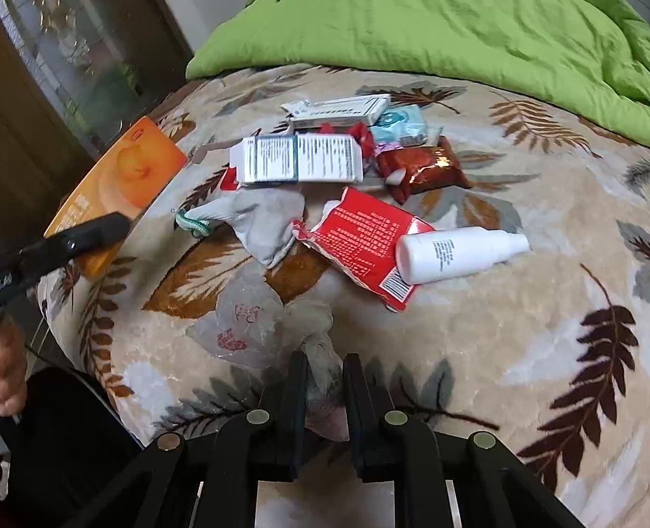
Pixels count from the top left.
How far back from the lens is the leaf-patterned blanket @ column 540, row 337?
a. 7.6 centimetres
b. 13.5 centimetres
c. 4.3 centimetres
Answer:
b
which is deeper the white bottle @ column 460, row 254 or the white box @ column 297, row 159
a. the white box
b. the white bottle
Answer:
a
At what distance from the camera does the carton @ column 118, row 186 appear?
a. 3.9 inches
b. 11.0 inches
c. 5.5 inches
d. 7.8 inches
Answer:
c
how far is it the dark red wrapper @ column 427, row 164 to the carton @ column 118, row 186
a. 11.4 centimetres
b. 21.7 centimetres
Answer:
b
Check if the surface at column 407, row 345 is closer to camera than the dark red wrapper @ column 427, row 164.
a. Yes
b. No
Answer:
a
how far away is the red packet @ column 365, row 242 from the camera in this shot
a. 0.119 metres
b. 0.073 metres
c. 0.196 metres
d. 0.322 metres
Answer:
c
